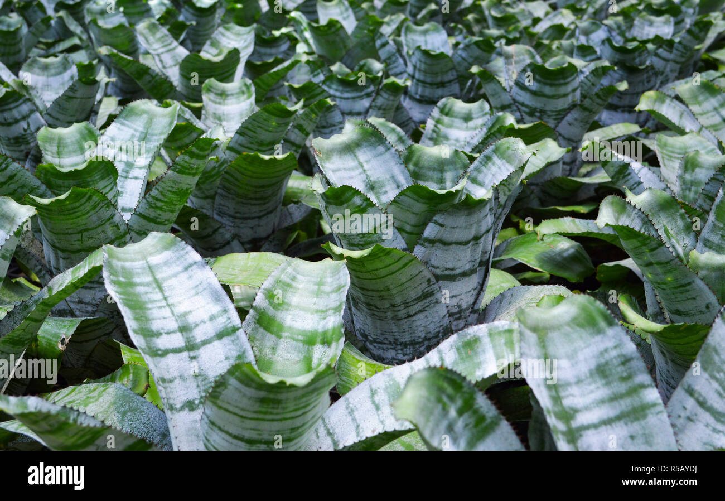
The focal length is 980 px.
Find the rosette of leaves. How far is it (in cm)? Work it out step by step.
Position in the image: (415, 232)
Edge pixels: (397, 360), (425, 147)
Apparent size = sqrt((425 - 397)^2 + (360 - 147)^2) = 215 px
Physical size ≈ 32.7 cm
Distance from the camera = focal length * physical size / apparent size = 980 * 32.7 / 215 = 149.1 cm
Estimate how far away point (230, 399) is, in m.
1.173
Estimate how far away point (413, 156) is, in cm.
159.8
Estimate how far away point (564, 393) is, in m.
1.162
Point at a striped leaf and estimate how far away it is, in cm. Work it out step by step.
Position in the image: (177, 326)
Edge pixels: (148, 236), (202, 447)
Apparent size = sqrt((202 - 148)^2 + (447 - 236)^2) = 218 px
Physical size ≈ 28.8 cm
Distance from the camera = focal length * physical size / apparent size = 980 * 28.8 / 218 = 129.5 cm
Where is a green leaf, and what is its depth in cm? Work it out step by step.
Position in the image: (391, 381)
Edge pixels: (306, 447), (516, 328)
Apparent size = sqrt((516 - 306)^2 + (447 - 328)^2) = 241 px
Physical size ≈ 31.5 cm
Distance from the camera = focal length * physical size / apparent size = 980 * 31.5 / 241 = 128.1 cm
